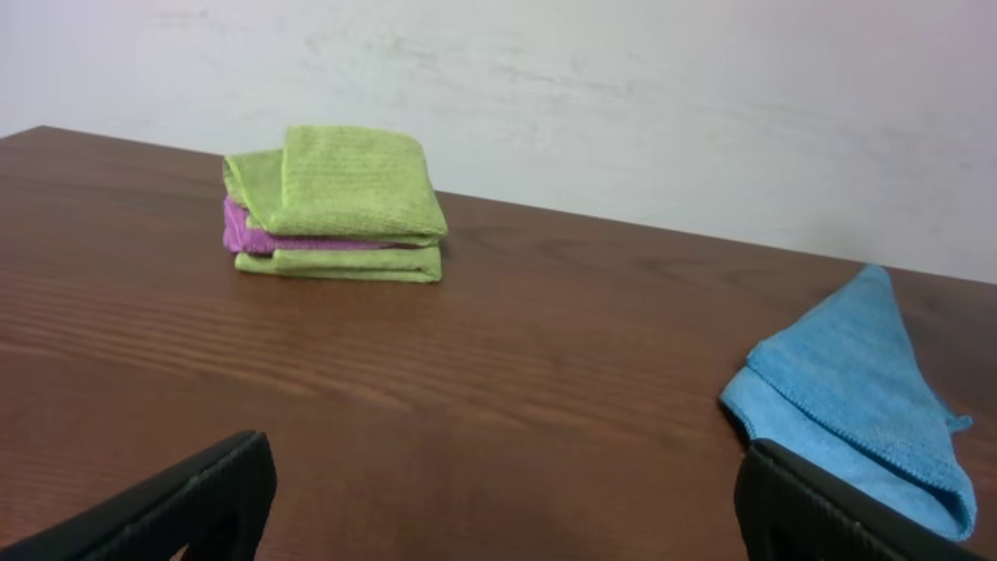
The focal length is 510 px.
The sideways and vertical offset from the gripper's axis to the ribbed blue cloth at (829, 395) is 9.7 inches right and 6.7 inches down.
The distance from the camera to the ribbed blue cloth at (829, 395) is 14.9 inches.
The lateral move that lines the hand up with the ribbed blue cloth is 9.7 inches right.
